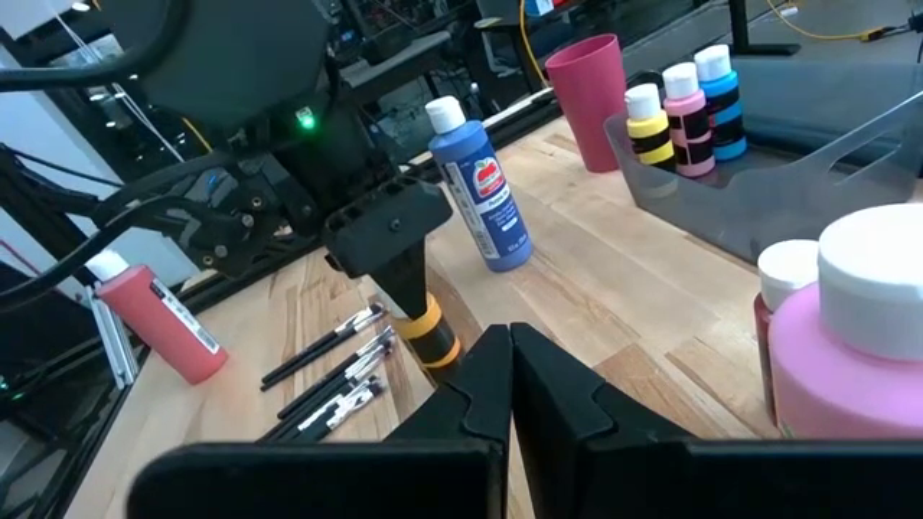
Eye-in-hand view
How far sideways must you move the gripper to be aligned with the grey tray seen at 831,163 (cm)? 19.8 cm to the right
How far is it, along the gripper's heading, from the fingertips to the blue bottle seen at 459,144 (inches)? 11.7 in
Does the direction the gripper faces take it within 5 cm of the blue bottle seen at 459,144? Yes
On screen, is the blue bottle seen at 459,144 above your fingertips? Yes
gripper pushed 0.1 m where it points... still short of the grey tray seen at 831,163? Yes
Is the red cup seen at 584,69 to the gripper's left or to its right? Right
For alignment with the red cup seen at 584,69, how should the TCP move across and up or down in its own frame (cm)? 10.0 cm to the right, 7.2 cm up
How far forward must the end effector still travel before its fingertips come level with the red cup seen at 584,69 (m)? 0.406 m
